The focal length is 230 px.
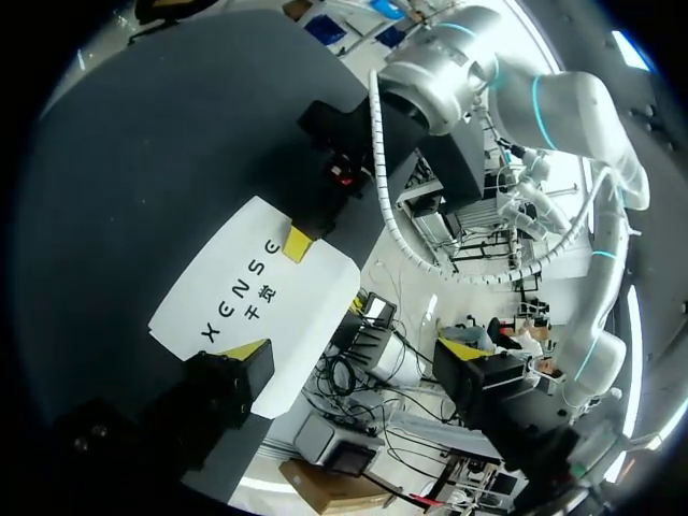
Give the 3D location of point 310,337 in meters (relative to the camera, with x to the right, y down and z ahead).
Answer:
(-0.041, 0.067, 0.203)

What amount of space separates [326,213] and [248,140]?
21.0 centimetres

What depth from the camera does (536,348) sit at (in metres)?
1.325

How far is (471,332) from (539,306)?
4134mm

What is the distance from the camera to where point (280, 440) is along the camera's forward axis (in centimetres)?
84.3

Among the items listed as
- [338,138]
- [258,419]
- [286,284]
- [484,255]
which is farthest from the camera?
[484,255]

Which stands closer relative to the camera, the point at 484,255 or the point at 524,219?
the point at 524,219

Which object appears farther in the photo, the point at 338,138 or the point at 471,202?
the point at 471,202

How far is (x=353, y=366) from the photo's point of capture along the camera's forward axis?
3.731ft

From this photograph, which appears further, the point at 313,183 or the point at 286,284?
the point at 313,183

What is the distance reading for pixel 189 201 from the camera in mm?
219

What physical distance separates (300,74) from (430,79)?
35.2cm

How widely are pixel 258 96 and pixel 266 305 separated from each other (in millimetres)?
348

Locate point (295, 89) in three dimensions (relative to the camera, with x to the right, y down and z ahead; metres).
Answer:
(-0.114, -0.340, 0.329)

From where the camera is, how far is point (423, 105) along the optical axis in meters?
0.160

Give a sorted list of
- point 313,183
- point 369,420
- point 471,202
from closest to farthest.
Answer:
1. point 313,183
2. point 369,420
3. point 471,202

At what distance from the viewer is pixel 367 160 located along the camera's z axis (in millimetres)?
181

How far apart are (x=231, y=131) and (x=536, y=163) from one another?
1328 millimetres

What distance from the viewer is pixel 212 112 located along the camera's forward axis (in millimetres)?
231

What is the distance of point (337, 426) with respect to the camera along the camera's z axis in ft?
2.858

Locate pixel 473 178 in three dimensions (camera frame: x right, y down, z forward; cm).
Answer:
(59.0, -42.9, 94.9)

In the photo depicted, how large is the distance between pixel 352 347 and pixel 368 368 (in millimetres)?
170

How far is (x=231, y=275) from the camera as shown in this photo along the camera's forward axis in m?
0.197
